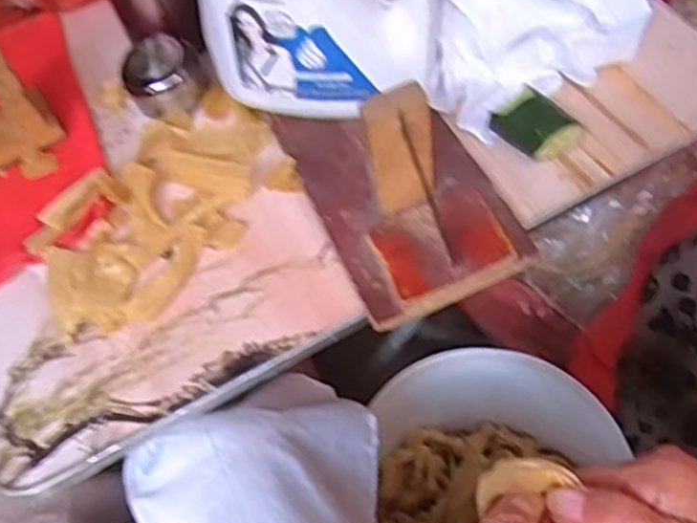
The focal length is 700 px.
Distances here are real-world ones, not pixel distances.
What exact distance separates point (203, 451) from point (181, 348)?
0.067m

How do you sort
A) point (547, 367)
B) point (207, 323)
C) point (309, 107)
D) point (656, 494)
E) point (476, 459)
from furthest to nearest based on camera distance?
1. point (476, 459)
2. point (547, 367)
3. point (309, 107)
4. point (207, 323)
5. point (656, 494)

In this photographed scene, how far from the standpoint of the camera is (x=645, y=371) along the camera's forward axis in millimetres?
510

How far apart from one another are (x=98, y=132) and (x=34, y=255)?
0.410 feet

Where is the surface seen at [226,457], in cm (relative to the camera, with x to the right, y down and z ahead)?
(-7.6, 12.2, 44.1)

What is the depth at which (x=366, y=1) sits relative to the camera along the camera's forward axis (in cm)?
47.1

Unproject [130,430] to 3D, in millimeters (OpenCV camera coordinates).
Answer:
(-132, 103, 437)

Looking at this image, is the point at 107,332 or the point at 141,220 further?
the point at 141,220

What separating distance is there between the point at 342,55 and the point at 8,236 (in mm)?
275

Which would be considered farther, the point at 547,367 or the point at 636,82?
the point at 547,367

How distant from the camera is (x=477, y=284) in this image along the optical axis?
0.438m

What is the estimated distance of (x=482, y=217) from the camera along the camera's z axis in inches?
17.89

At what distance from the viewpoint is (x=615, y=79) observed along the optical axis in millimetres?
543

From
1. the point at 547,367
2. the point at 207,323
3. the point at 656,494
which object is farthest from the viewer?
the point at 547,367

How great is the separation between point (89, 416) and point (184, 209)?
16.1 centimetres

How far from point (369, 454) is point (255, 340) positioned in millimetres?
146

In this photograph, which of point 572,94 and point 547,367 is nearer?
point 572,94

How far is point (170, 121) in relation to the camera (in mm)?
570

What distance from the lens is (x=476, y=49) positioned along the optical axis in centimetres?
53.8

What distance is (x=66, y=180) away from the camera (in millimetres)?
557

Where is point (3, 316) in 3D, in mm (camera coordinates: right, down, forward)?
(-236, 38, 498)

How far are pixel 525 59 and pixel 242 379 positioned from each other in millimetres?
321

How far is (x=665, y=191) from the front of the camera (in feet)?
3.157
